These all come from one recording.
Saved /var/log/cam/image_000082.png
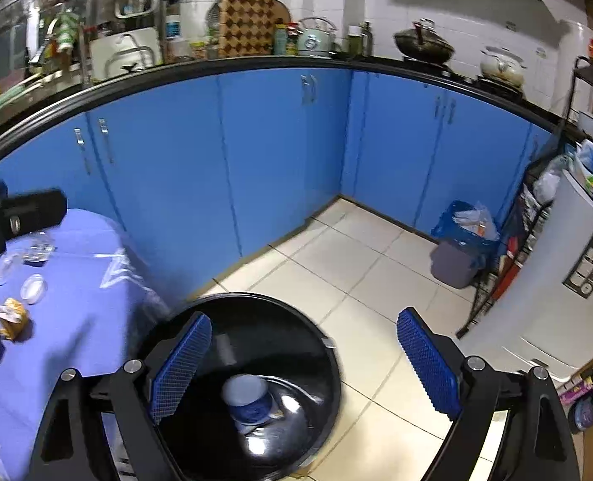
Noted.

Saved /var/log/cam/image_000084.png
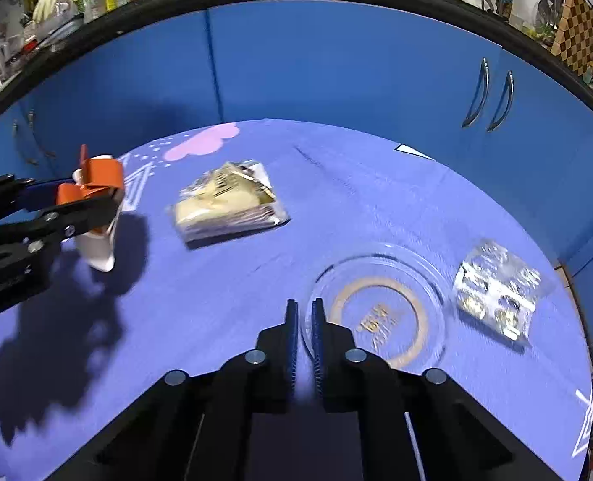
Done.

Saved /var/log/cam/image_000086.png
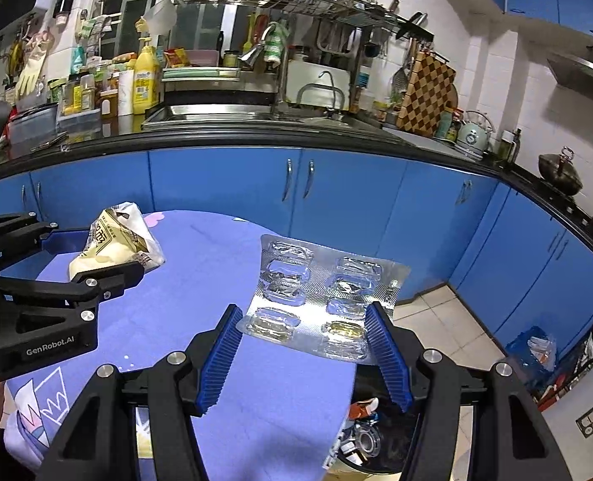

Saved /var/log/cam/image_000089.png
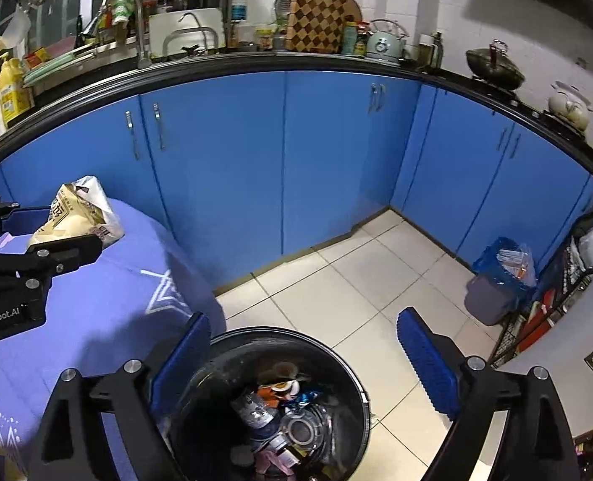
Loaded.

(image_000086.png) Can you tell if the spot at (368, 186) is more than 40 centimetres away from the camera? Yes.
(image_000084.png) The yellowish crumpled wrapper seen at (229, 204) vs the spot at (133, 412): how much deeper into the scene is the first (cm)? 10.4 centimetres.
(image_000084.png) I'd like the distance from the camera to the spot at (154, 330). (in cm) 12.7 centimetres.
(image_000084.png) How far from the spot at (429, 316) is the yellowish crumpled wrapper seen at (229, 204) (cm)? 13.8 centimetres.
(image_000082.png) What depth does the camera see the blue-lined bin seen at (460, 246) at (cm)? 83.6 centimetres.
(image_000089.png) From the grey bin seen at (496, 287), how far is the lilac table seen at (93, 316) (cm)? 110.7 centimetres.
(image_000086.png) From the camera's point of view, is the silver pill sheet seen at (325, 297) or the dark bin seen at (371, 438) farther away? The dark bin.
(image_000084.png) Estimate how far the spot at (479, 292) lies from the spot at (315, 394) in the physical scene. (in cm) 11.8 centimetres.
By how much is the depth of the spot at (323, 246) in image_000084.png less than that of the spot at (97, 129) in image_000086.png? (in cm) 34.6 centimetres.
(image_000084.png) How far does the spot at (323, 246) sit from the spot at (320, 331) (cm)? 7.4 centimetres.
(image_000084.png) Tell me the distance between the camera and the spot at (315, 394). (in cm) 11.0 centimetres.
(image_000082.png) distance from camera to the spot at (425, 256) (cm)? 111.3 centimetres.
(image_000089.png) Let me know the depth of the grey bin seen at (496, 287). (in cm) 74.2 centimetres.
